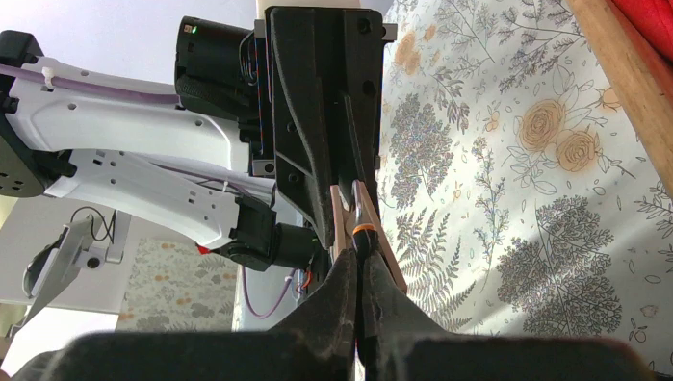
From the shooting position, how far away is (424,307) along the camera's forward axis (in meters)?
0.36

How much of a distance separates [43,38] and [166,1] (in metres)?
0.21

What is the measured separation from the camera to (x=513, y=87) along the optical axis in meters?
0.33

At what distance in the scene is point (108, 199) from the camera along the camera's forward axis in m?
0.45

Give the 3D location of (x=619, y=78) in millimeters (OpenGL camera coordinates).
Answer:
(133, 53, -188)

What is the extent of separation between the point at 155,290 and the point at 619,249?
2.41 metres

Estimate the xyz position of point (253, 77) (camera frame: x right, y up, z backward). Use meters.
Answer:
(-0.056, 0.078, -0.296)

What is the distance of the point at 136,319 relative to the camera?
2.18 meters

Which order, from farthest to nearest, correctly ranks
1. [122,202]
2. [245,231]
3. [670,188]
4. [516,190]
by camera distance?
[245,231] > [122,202] > [516,190] > [670,188]

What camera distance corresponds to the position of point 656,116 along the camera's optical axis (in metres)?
0.17

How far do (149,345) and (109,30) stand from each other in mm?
774

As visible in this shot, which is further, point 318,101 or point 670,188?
point 318,101

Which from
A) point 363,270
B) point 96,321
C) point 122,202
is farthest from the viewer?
point 96,321

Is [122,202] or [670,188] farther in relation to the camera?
[122,202]

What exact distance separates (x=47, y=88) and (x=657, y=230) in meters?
0.43

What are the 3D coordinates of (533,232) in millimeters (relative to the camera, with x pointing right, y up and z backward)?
(135, -29, -274)

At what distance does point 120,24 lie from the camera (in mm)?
673

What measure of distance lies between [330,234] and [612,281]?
0.16 metres

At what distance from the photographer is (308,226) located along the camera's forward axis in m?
0.65

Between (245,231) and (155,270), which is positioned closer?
(245,231)

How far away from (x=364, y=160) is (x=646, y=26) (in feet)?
0.53

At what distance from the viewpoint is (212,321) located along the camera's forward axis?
7.383 ft

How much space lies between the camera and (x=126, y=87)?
362 mm
